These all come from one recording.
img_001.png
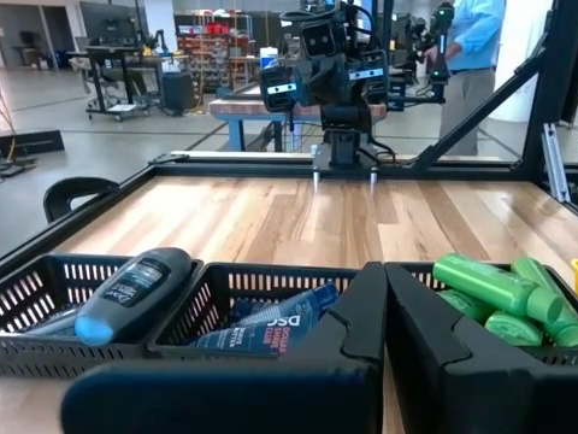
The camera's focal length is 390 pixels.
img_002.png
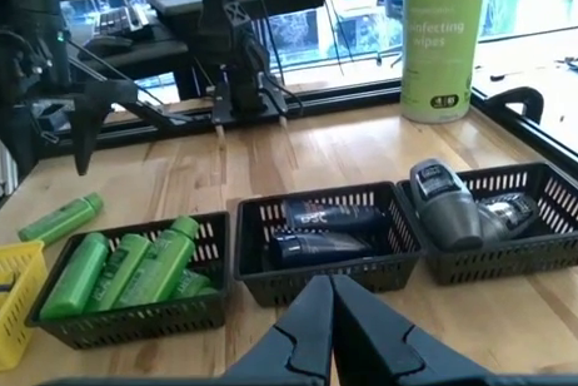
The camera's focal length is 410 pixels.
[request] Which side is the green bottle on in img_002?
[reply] left
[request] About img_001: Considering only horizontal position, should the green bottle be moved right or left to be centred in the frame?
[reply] left
